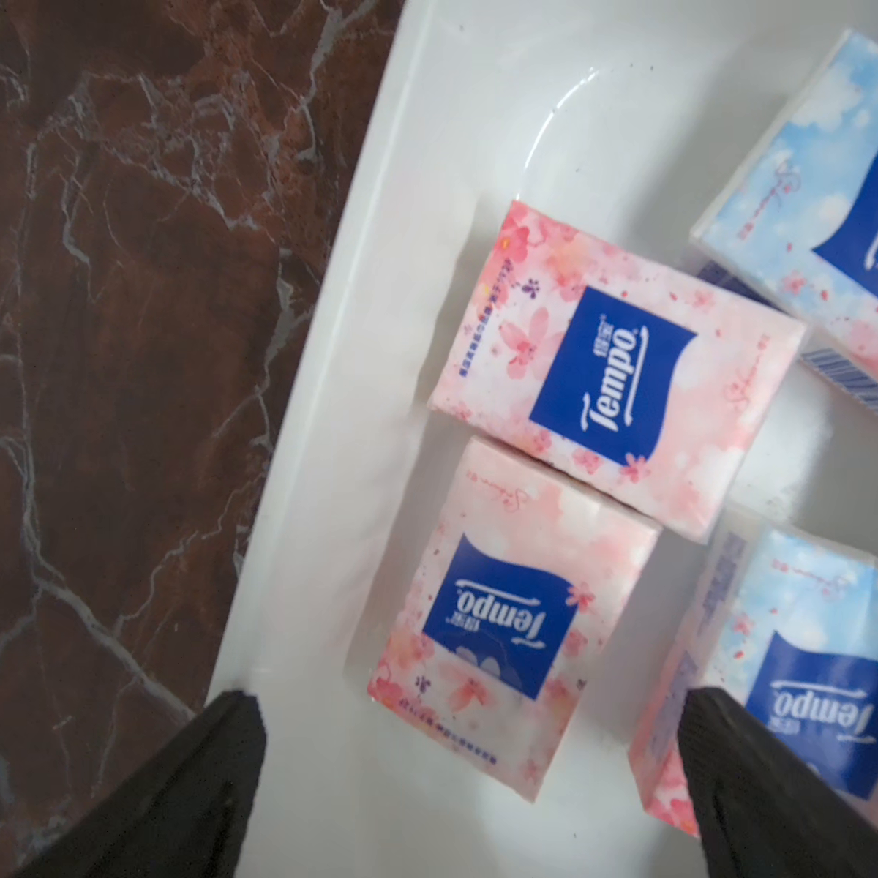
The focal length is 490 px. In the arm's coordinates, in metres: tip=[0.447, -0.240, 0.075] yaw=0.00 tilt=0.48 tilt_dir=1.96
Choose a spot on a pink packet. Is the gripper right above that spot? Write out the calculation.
Pink packet: pixel (538, 553)
Spot straight below the gripper: (492, 646)
Error right in the picture ≈ 0.012 m
Error up in the picture ≈ 0.023 m
Picture right, in the arm's axes = (cos(yaw), sin(yaw)) = (cos(0.00), sin(0.00)) = (1.000, 0.000)
Picture up, in the arm's axes = (-sin(yaw), cos(yaw)) = (0.000, 1.000)
Move = error right × picture right + error up × picture up = 0.012 × (1.000, 0.000) + 0.023 × (0.000, 1.000) = (0.012, 0.023) m
New position = tip + move = (0.447, -0.240) + (0.012, 0.023) = (0.459, -0.217) m
Distance to move = √(0.012² + 0.023²) = 0.026 m
Lined up (within 0.02 m)? 0.026 ≥ 0.02, so no
